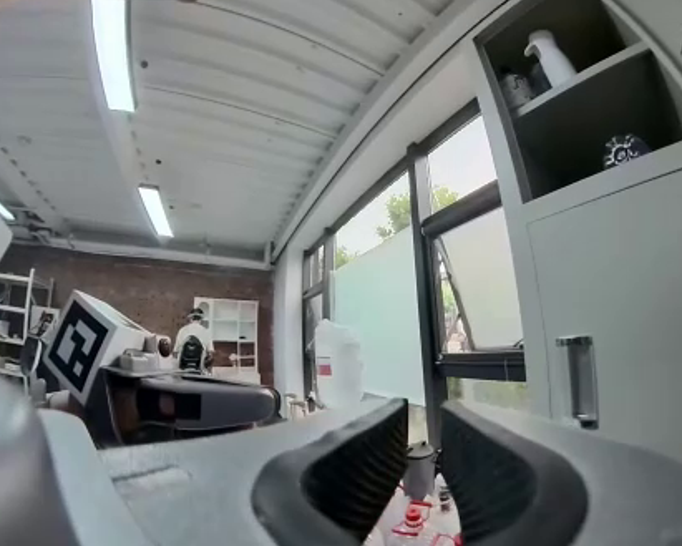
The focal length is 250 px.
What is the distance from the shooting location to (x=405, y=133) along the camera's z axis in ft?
5.325

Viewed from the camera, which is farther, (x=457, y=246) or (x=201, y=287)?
(x=201, y=287)

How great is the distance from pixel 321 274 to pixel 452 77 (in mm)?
2721

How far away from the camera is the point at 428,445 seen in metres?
1.173

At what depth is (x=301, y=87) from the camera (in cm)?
165.0

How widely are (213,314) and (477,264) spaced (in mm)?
4400

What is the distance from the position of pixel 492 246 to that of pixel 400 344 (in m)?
0.957

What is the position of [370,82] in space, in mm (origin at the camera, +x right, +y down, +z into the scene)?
(136, -1359, 1553)

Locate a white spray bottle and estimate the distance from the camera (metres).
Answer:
[550,58], 0.271 metres

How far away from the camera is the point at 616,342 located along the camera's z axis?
0.144m

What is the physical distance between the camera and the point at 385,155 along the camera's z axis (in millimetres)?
1877

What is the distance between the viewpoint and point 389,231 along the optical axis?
2057 mm

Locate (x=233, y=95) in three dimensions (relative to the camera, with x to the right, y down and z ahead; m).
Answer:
(-0.892, -1.323, 1.726)

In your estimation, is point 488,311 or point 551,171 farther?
point 488,311

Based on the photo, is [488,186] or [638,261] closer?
[638,261]

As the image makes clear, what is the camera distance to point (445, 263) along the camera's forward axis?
145.6cm

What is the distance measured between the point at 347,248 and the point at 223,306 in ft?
9.331

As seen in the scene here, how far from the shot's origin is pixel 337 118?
6.307 ft
